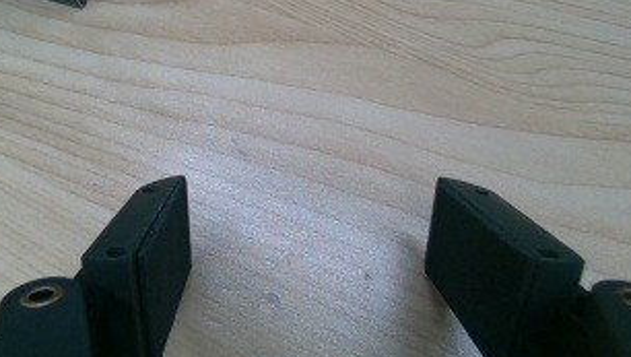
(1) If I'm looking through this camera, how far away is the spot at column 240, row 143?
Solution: Maybe 12cm.
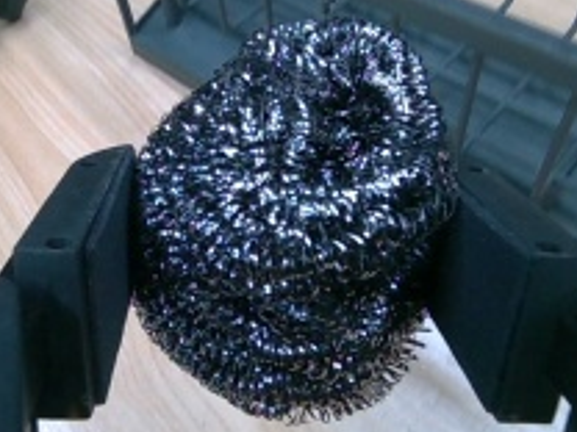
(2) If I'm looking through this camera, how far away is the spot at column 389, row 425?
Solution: Maybe 20cm.
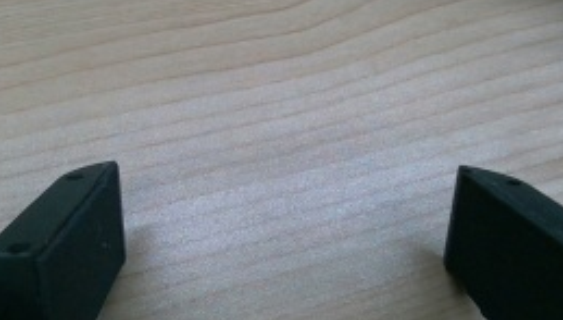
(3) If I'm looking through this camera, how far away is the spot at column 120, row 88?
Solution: Maybe 13cm.
